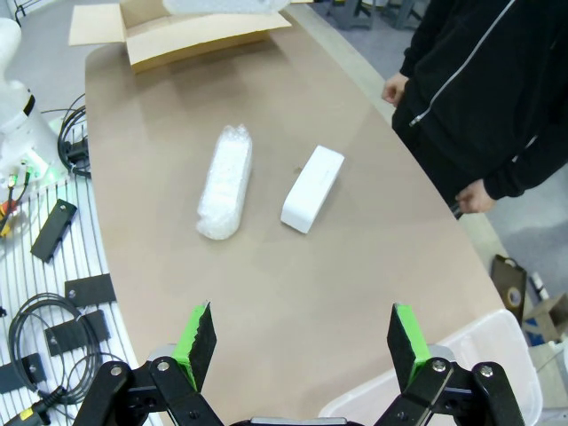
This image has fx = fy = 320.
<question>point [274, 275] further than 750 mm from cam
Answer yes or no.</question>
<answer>No.</answer>
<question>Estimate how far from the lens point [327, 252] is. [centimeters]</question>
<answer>50.4 cm.</answer>
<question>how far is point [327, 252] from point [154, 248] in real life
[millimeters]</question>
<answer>274 mm.</answer>
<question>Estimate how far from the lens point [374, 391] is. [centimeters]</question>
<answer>41.1 cm.</answer>
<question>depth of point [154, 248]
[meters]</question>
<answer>0.481 m.</answer>
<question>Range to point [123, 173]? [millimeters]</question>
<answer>534 mm.</answer>
